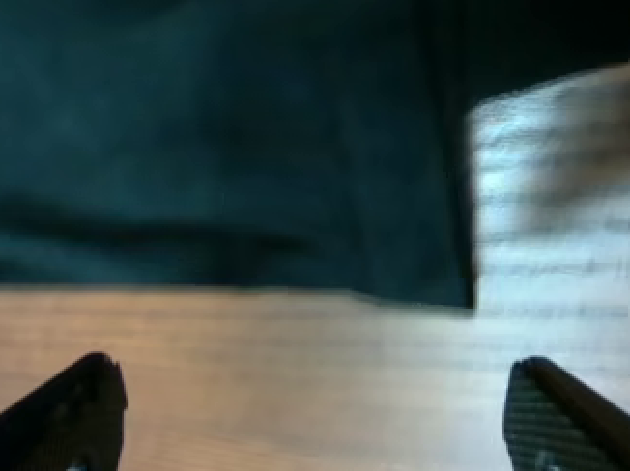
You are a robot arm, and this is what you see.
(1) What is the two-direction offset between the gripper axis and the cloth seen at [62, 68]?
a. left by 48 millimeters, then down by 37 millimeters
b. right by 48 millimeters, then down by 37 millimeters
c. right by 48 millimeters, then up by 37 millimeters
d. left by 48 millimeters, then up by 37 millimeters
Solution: d.
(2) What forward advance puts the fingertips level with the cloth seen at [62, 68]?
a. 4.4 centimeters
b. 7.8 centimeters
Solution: a.
